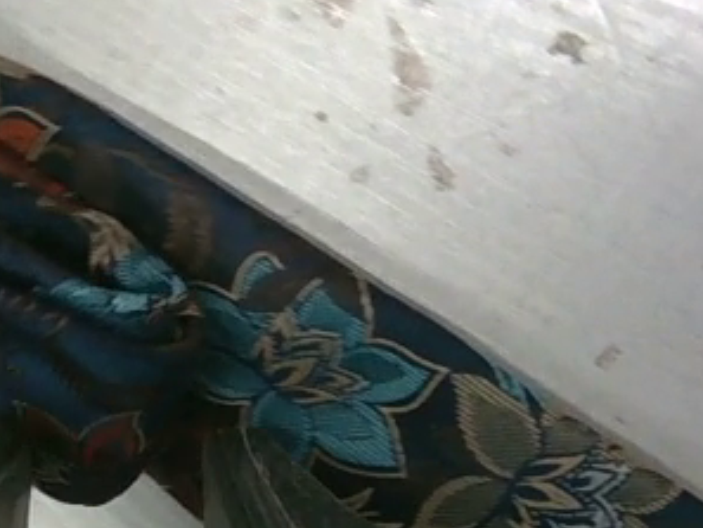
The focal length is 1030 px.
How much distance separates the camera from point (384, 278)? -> 15.3 cm
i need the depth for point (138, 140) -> 15.4 cm
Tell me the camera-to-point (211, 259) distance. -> 14.6 cm
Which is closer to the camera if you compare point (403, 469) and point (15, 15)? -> Point (403, 469)
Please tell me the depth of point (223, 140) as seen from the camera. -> 15.6 cm
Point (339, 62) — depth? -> 15.1 cm
